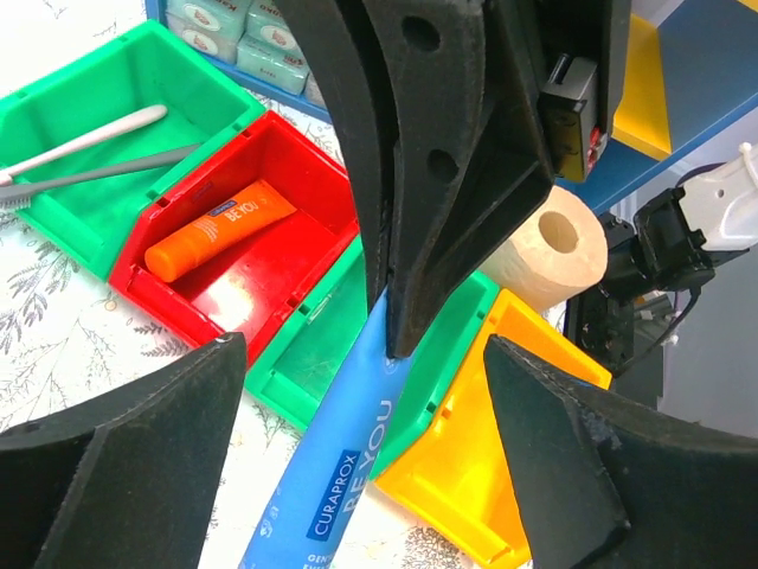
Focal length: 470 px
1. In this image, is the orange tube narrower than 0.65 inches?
no
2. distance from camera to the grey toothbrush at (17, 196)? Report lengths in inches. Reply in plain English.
The depth of the grey toothbrush at (17, 196) is 12.3 inches.
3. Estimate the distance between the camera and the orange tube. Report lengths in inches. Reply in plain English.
The estimated depth of the orange tube from the camera is 15.9 inches.
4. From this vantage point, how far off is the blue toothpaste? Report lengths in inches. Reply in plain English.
The distance from the camera to the blue toothpaste is 5.9 inches.
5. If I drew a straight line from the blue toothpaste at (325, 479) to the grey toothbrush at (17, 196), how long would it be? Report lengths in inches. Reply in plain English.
A straight line from the blue toothpaste at (325, 479) to the grey toothbrush at (17, 196) would be 12.0 inches long.
